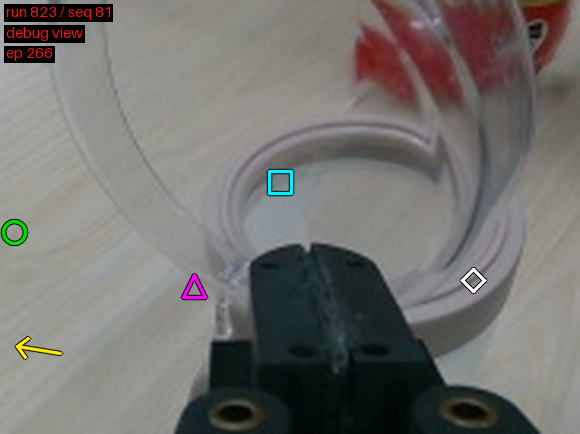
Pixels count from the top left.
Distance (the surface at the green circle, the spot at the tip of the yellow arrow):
2.6 inches
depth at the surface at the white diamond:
6.1 inches
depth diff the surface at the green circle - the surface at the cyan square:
4.4 inches
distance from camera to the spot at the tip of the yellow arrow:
10.1 inches
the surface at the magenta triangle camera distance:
11.0 inches
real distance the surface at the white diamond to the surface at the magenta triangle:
5.8 inches
